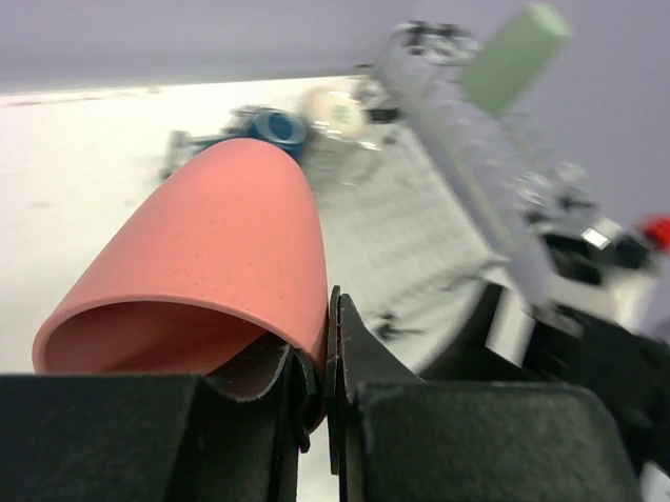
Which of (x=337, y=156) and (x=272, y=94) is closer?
(x=337, y=156)

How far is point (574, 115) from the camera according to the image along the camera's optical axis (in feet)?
2.073

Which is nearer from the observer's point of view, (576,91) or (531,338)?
(531,338)

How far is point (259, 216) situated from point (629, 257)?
0.224 metres

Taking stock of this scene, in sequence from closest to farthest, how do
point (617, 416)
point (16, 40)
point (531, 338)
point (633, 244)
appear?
point (617, 416) < point (633, 244) < point (531, 338) < point (16, 40)

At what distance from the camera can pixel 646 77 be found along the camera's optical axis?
55.2 cm

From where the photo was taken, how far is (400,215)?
0.697 meters

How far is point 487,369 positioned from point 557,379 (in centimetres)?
5.4

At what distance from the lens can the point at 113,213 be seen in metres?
0.486

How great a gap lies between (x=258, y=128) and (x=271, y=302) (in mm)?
363

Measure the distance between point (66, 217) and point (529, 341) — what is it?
0.482m

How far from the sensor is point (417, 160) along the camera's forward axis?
31.10 inches

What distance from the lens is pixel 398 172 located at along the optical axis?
0.749m

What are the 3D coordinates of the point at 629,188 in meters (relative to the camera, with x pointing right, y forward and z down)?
(0.442, 0.603, -0.093)

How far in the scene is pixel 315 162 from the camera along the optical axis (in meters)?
0.504

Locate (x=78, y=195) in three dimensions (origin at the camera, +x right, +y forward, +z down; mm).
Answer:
(-298, 479, -65)

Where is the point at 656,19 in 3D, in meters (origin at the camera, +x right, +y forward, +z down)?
(0.422, 0.530, -0.304)

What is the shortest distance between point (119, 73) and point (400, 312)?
0.528 m

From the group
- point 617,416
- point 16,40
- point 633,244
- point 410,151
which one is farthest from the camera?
point 410,151

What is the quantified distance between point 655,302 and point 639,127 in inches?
10.47

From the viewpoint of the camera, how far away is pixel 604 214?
63.8 centimetres

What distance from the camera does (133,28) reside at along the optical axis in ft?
1.773

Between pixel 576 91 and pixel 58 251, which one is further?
pixel 576 91
